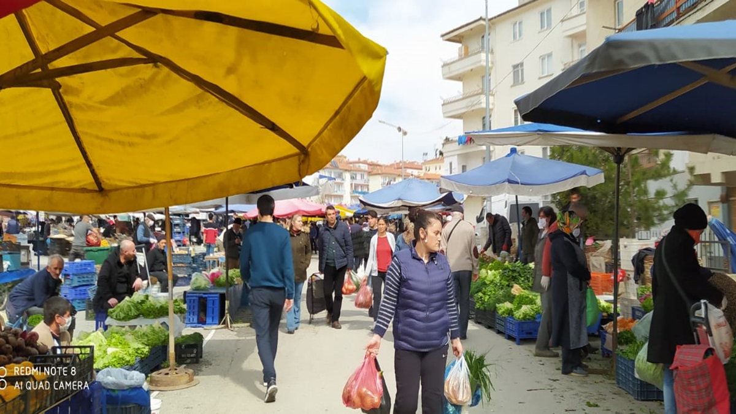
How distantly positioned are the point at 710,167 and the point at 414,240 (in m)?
14.3

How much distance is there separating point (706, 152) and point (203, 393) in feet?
20.2

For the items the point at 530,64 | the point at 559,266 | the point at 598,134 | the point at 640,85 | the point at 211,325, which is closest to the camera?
the point at 640,85

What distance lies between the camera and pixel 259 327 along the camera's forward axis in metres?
6.23

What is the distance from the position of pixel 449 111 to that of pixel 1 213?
111 ft

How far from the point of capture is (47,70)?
3131 mm

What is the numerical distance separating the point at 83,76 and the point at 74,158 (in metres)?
0.92

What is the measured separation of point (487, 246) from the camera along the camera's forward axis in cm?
1518

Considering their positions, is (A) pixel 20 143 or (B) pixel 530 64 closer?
(A) pixel 20 143

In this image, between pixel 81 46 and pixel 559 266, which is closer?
pixel 81 46

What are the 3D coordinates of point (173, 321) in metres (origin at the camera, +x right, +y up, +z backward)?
(-2.42, -1.42, -6.89)

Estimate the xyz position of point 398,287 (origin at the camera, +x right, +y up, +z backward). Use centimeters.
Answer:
(25, -66, -455)

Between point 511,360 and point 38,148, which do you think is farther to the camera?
point 511,360

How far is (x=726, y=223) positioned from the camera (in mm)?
15445

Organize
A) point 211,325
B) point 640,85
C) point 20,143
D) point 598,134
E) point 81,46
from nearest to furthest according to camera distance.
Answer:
1. point 81,46
2. point 20,143
3. point 640,85
4. point 598,134
5. point 211,325

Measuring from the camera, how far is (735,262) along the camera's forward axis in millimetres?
9648

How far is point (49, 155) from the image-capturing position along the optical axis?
159 inches

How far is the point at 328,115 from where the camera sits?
3.03 meters

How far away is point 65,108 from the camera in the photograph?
3668 millimetres

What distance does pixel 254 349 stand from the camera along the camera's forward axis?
28.3 ft

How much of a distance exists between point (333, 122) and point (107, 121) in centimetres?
179

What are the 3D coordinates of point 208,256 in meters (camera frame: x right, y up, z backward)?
(-5.47, -1.70, -19.02)

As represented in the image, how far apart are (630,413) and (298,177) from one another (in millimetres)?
4351
